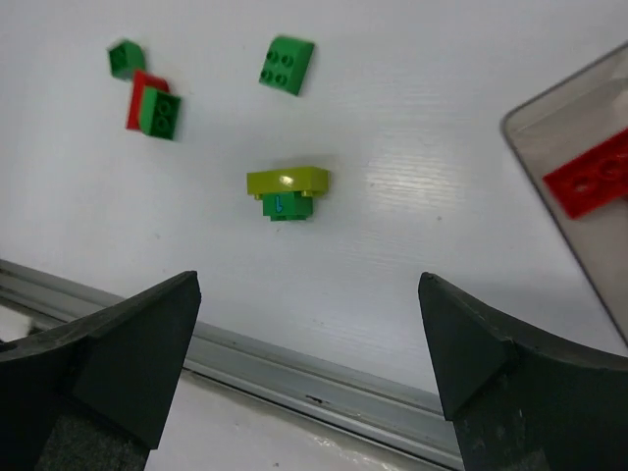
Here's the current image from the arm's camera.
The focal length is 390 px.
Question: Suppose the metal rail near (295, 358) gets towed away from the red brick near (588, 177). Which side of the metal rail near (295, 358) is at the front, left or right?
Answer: Left.

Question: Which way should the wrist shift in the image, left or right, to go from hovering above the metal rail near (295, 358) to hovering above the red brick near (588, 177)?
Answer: Right.

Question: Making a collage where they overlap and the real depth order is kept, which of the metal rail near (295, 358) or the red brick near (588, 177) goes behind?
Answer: The metal rail.

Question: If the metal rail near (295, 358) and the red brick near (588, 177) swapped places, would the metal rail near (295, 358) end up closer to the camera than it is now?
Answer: Yes.

